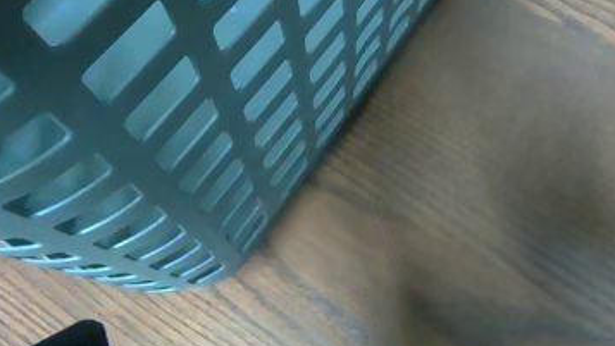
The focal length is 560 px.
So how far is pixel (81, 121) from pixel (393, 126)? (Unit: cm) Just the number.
23.9
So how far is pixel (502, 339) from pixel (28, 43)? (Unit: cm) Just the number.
26.3
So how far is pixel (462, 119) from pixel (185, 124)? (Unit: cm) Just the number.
21.4
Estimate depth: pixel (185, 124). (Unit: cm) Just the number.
18.5
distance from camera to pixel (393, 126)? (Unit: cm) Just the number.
35.2
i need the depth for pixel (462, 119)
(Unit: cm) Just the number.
34.7
